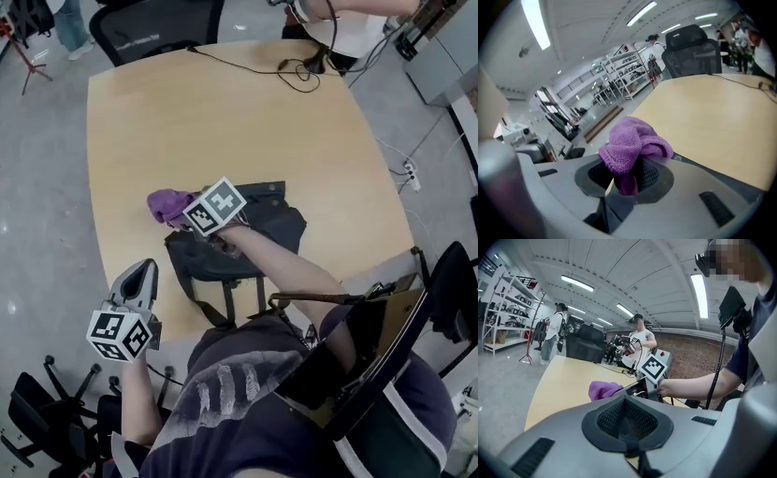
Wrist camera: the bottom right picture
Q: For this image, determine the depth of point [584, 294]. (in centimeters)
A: Close to 259.0 cm.
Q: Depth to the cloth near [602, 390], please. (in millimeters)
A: Its depth is about 205 mm.
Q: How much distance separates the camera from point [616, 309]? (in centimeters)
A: Depth: 348.9 cm.
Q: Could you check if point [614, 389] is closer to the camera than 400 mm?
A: yes
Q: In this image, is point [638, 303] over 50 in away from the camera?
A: yes
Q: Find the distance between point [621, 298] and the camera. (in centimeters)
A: Roughly 223.6 cm from the viewpoint.
